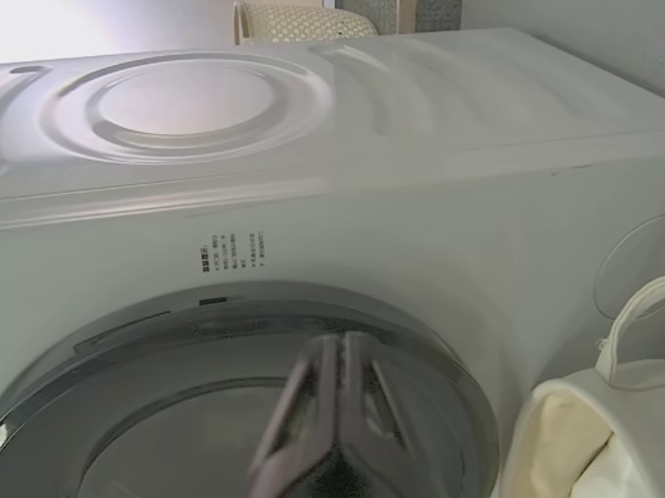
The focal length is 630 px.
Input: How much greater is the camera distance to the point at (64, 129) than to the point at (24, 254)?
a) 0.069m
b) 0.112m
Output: b)
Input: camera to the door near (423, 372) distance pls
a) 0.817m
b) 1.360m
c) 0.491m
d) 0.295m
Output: c)
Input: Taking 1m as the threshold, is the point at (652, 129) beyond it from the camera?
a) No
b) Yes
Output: a)
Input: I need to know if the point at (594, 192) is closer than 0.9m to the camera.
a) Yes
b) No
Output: a)
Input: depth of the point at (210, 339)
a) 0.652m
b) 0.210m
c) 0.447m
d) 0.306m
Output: c)
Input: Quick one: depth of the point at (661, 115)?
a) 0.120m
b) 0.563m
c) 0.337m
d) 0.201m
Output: b)
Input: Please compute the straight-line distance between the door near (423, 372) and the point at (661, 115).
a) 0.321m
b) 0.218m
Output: a)
